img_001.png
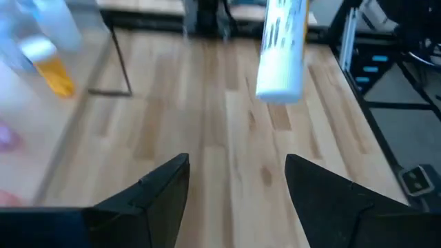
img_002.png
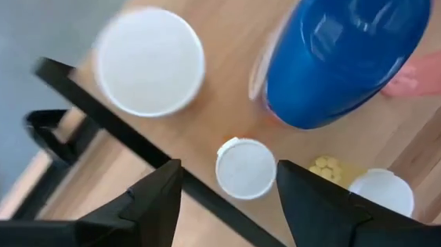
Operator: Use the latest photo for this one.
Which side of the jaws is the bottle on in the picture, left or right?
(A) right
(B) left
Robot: A
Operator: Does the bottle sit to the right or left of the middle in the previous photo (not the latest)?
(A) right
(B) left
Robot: B
